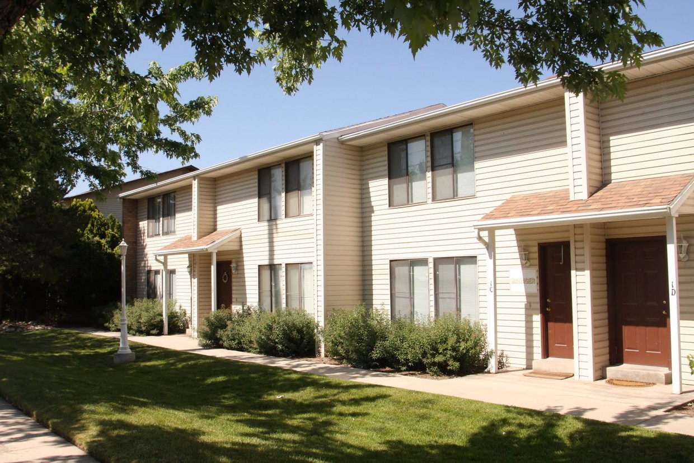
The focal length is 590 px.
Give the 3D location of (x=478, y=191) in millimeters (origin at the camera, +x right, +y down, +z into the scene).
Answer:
(2879, -884, 13031)

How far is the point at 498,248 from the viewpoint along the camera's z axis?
1251 centimetres

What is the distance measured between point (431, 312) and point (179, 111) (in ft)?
33.3

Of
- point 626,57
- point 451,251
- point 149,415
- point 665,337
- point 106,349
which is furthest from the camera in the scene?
point 106,349

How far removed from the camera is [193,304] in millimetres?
20562

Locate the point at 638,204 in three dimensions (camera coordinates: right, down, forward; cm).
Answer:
(462, -43, 941)

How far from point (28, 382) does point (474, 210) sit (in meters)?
9.59

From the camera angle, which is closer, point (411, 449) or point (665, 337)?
point (411, 449)

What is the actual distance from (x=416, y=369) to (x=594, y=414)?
479 cm

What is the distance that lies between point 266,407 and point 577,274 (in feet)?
19.6

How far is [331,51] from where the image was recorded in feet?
24.5

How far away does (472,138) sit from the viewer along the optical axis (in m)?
13.3

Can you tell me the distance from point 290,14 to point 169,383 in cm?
796

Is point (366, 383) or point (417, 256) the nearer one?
point (366, 383)

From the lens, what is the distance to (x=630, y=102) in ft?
35.4

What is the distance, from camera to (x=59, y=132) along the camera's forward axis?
14250 millimetres

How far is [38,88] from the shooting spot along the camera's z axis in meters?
12.6

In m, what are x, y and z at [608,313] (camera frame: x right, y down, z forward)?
(4.81, 1.51, 10.95)

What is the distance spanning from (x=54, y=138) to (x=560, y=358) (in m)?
11.6

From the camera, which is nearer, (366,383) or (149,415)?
(149,415)

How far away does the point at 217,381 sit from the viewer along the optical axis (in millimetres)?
11836

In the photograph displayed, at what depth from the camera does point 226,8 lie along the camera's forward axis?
686cm

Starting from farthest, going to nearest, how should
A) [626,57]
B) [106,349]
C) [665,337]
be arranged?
[106,349], [665,337], [626,57]
